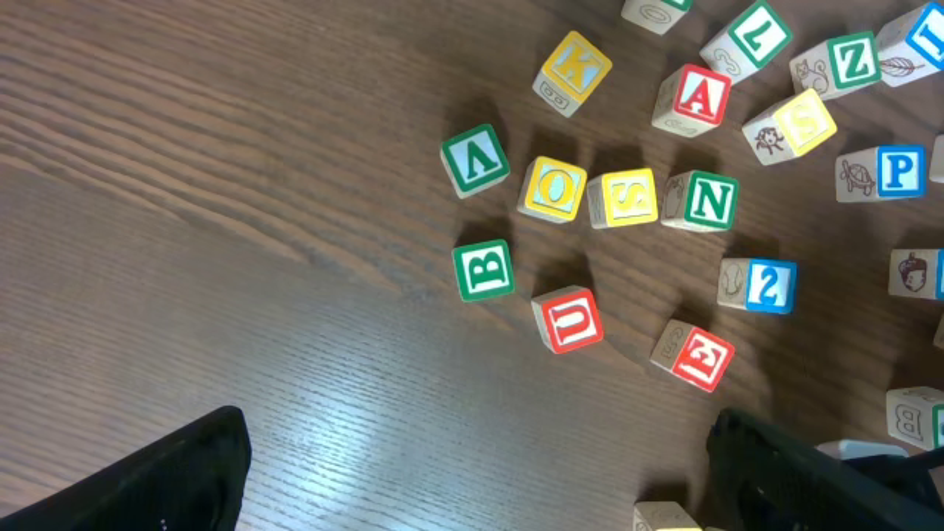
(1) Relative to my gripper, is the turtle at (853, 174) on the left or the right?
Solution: Right
